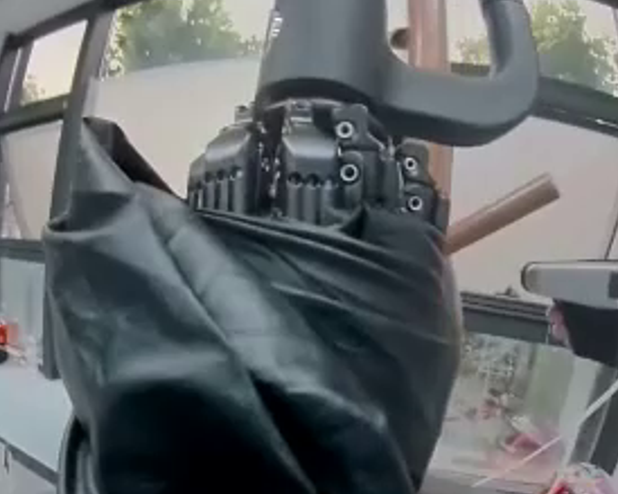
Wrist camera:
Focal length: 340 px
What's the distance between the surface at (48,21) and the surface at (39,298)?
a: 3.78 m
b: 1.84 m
b
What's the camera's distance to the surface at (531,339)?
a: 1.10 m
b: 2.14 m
a
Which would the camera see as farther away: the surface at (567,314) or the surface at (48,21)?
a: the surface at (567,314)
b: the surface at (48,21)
b
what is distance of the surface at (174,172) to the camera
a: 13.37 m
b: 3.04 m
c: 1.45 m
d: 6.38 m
c
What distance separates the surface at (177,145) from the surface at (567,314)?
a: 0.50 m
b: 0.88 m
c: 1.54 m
c
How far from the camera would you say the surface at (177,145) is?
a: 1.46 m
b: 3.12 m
a
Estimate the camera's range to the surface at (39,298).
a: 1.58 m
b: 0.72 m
a
